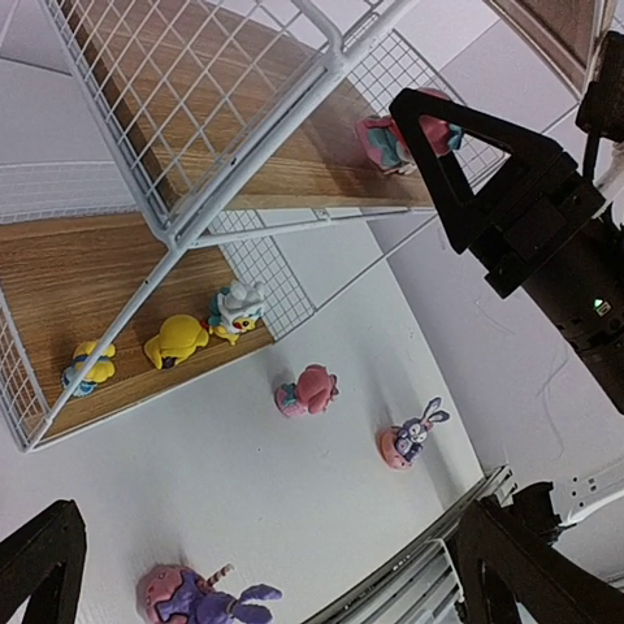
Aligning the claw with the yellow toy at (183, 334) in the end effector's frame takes 7.2 cm to the left and 8.4 cm down.
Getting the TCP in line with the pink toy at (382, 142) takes 5.9 cm to the right and 7.1 cm up.
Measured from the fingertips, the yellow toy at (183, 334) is 26.7 cm away.
